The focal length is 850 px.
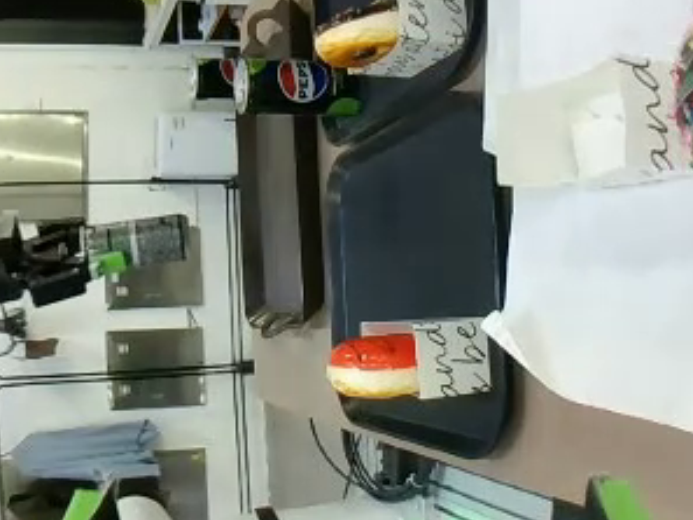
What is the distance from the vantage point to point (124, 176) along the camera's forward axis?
167.50 inches

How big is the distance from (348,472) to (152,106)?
3.498 metres

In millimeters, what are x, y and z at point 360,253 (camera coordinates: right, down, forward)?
(13, -7, 811)

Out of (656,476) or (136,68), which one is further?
(136,68)

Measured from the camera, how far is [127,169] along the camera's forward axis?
4.262 meters

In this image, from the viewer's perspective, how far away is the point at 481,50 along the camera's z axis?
1.886ft

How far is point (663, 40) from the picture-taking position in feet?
1.217

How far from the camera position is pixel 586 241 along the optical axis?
0.433 metres

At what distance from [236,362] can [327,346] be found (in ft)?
11.747

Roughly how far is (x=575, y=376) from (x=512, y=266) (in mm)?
84

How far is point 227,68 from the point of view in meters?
0.981

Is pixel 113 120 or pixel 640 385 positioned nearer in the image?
pixel 640 385

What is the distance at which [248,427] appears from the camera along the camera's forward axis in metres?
4.412

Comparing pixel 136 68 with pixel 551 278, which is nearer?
pixel 551 278

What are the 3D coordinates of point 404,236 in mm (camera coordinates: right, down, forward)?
(49, -20, 708)

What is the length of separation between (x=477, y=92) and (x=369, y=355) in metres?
0.202

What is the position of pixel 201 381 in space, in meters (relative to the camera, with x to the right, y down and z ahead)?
(-0.754, 0.633, 4.332)

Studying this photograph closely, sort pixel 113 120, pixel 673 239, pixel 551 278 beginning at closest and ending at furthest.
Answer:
pixel 673 239
pixel 551 278
pixel 113 120

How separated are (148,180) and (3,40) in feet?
3.450

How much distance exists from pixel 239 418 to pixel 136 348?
661 mm

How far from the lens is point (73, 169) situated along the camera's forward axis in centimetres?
414.4

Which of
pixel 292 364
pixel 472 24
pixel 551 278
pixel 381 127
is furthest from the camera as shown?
pixel 292 364

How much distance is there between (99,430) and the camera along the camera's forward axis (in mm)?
4028
